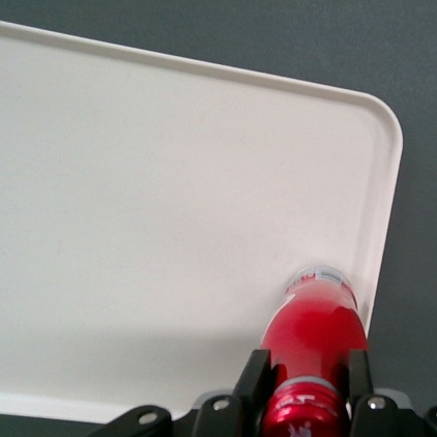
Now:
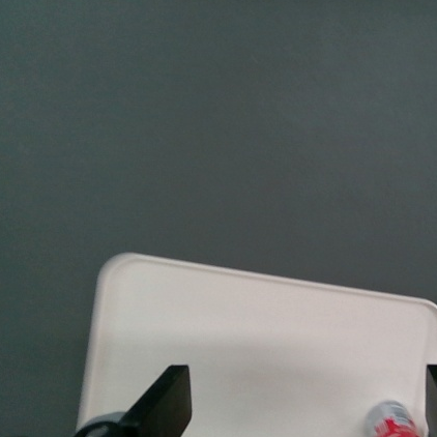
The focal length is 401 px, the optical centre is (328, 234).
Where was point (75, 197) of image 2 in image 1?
out of view
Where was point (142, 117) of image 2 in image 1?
out of view
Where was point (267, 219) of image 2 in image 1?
out of view
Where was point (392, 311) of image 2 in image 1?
[320, 122]
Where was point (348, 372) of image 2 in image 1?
[254, 217]
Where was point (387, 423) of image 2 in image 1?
[304, 278]
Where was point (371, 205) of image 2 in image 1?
out of view
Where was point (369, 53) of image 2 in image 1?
out of view
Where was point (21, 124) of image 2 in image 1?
out of view
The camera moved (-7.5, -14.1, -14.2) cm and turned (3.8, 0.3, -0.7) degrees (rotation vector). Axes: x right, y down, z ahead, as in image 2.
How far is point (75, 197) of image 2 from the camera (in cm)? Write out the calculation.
Same point in image 1: out of view, so can't triangulate
Depth by eye ≈ 38.9 cm
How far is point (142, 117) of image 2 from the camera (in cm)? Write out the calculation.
Same point in image 1: out of view, so can't triangulate
Depth by eye ≈ 38.9 cm
